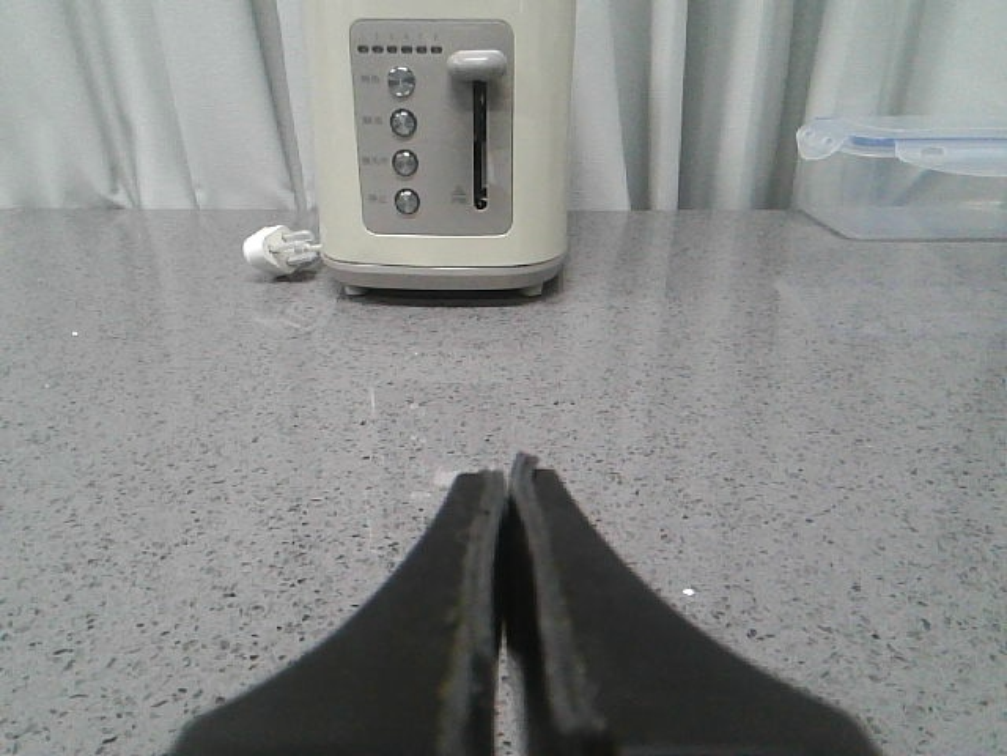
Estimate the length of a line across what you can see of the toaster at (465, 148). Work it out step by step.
True size ≈ 13.7 cm
Edge pixels: (317, 148), (567, 148)
Size in pixels = 567 − 317 = 250 px
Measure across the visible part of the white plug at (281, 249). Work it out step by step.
True size ≈ 3.2 cm
Edge pixels: (281, 226), (281, 274)
Size in pixels = 274 − 226 = 48 px
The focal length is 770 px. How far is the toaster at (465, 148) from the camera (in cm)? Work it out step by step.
Depth = focal length × true size / size in pixels = 770 × 13.7 / 250 = 42.2 cm
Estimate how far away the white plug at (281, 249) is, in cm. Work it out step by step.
Depth = focal length × true size / size in pixels = 770 × 3.2 / 48 = 51.3 cm
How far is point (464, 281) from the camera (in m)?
0.439
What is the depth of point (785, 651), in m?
0.208
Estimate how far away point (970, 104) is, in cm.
67.1
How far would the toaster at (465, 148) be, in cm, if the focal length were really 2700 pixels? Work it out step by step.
Depth = focal length × true size / size in pixels = 2700 × 13.7 / 250 = 148.0 cm
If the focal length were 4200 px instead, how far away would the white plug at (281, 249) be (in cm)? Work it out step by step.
Depth = focal length × true size / size in pixels = 4200 × 3.2 / 48 = 280.0 cm
